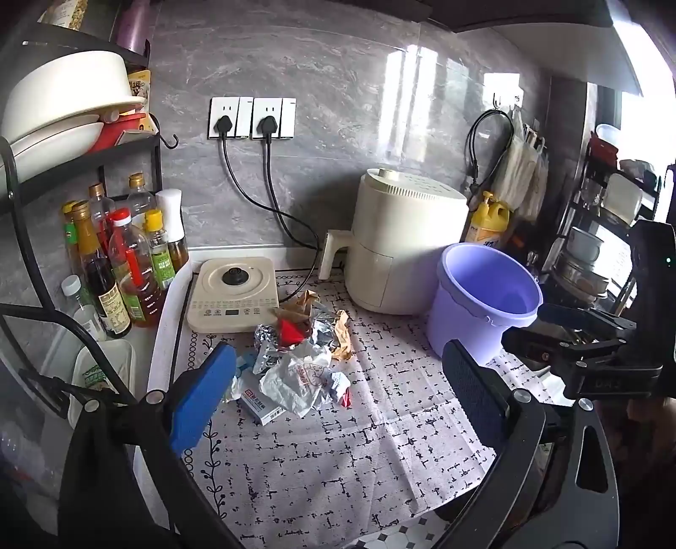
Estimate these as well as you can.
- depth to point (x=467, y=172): 25.3 inches
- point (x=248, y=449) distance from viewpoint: 10.0 inches
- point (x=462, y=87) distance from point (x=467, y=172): 9.9 inches
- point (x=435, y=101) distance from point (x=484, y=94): 7.3 inches
